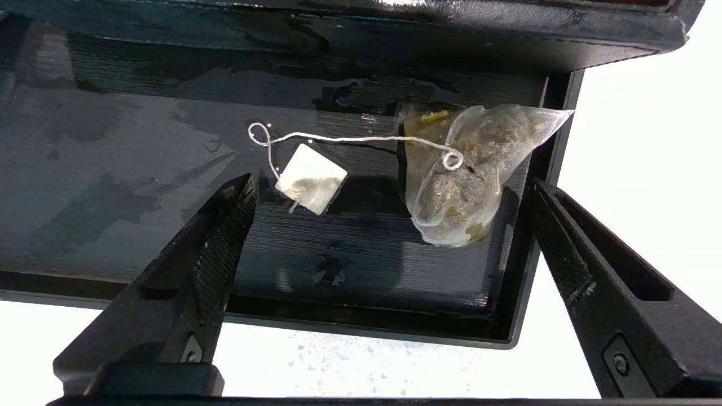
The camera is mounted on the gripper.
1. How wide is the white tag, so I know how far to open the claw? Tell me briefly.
From the image, the width of the white tag is estimated at 0.9 inches.
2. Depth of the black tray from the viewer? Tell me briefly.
The black tray sits 6.0 inches from the camera.
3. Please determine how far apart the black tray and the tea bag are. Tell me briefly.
Taking depth into account, the black tray and the tea bag are 3.0 inches apart.
